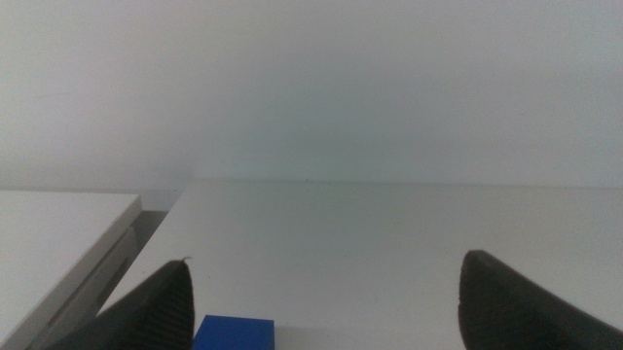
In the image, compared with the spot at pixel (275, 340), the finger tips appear higher.
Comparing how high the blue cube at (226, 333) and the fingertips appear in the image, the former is lower.
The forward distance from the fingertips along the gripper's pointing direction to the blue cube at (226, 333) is 140 mm.
